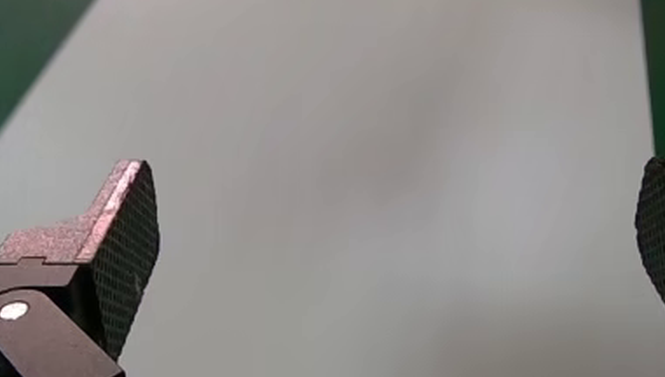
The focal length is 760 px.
**What is the range offset of pixel 262,49 behind pixel 578,372?**
140mm

**Check which of pixel 576,245 and pixel 451,14 is farther from the camera.**
Pixel 451,14

**Is pixel 233,116 less than 1500mm away from where the picture was taken? Yes or no?**
Yes

**Give the depth of pixel 283,70 relative to the camera.**
680mm

**Pixel 428,49 is how far from the camera?**
723mm

**Please estimate how far pixel 578,372 lies from pixel 233,116.**
336mm

